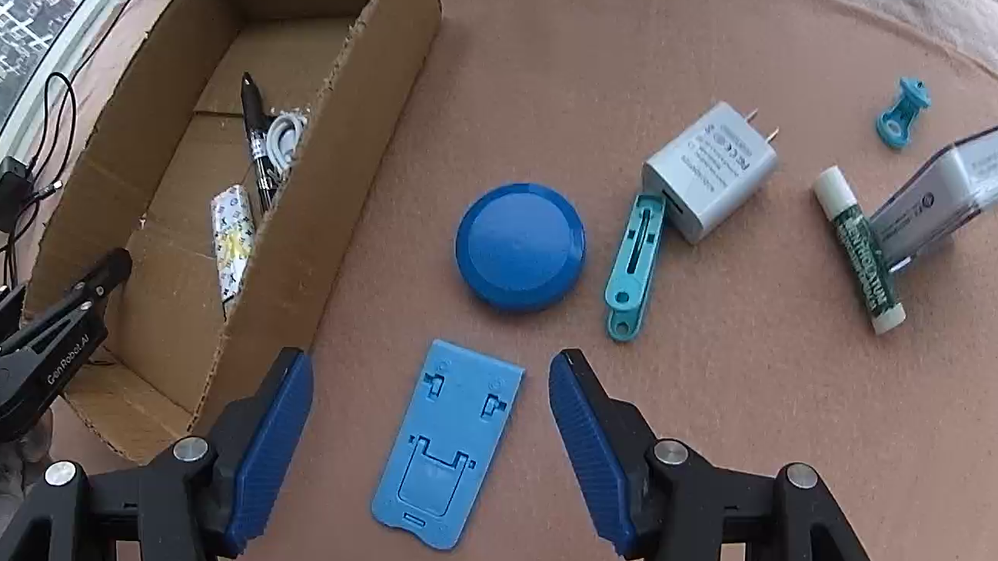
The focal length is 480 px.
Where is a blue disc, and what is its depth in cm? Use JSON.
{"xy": [523, 236], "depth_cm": 17.6}
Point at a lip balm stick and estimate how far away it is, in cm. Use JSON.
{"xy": [834, 194], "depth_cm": 13.9}
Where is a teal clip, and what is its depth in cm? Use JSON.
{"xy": [629, 281], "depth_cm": 14.8}
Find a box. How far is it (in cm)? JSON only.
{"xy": [331, 18], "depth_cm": 27.3}
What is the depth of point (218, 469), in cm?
6.8
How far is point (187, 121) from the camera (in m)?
0.284
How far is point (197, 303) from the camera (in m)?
0.222
